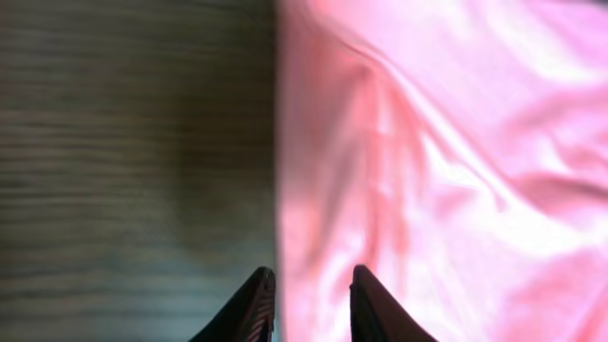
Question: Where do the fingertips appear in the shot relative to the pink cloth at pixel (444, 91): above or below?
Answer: below

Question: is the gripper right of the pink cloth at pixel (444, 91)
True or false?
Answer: false

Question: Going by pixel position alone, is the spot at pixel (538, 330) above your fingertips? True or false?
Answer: false

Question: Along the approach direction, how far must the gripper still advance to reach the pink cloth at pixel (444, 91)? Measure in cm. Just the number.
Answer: 10.4

